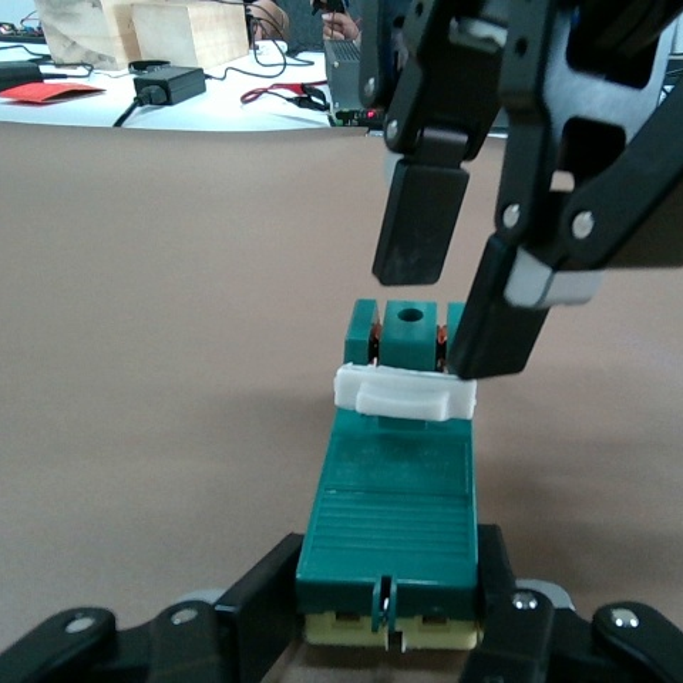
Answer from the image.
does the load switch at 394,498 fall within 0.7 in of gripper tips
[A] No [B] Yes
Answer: A
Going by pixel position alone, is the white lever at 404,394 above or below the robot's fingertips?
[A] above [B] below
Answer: A
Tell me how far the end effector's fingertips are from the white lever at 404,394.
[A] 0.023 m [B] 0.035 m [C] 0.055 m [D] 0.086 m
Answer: C
